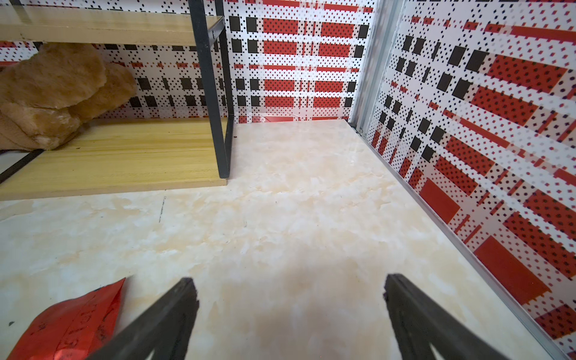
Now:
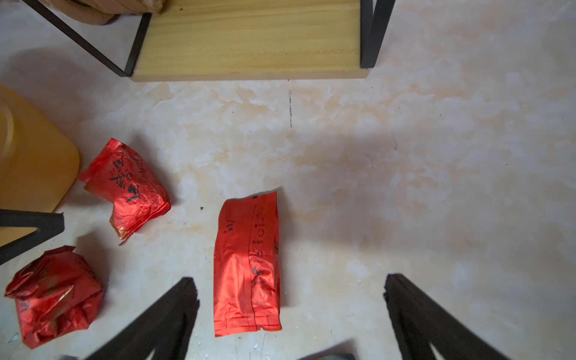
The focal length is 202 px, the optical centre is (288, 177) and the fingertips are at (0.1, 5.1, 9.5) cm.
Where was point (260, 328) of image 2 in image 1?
out of view
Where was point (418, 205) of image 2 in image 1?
[262, 264]
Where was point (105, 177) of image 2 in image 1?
out of view
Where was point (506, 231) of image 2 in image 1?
[323, 269]
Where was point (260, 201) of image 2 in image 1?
[98, 294]
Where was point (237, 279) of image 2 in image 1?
out of view
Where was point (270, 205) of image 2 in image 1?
[110, 294]
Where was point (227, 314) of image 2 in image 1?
out of view
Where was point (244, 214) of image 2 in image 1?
[68, 311]
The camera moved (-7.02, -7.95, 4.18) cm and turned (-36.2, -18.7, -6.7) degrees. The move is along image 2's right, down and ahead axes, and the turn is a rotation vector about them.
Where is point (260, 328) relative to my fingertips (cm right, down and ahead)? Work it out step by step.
In image 1: out of view, so can't triangulate
Estimated depth ≈ 16.1 cm
Right of the camera ≈ -2.2 cm
Down from the camera ≈ 11.2 cm
Offset = (right, down, depth) − fingertips = (-2.2, 11.2, 16.1) − (0.1, 5.1, 9.5) = (-2.3, 6.1, 6.6) cm
Would the fingertips close on that exact spot? no
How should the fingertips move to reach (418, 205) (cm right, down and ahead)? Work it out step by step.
In image 1: (262, 264)
Lens distortion: small
Corrected for the turn = (262, 264) rotated by (36.2, 18.7, 6.7) degrees = (328, 131)
Parallax in x = 328 − 418 = -90 px
Pixels from centre = 328 − 288 = 40 px
Depth = (focal length × move right − pixels from centre × move ahead) / parallax = (202 × (-7.02) − 40 × 4.18) / (-90) = (-1418.04 − 167.2) / (-90) = -1585.24 / (-90) = 17.6 cm
Right of the camera ≈ 11.3 cm
Down from the camera ≈ 2.2 cm
Offset = (right, down, depth) − fingertips = (11.3, 2.2, 17.6) − (0.1, 5.1, 9.5) = (11.2, -2.9, 8.1) cm
Would the fingertips close on that exact spot? no
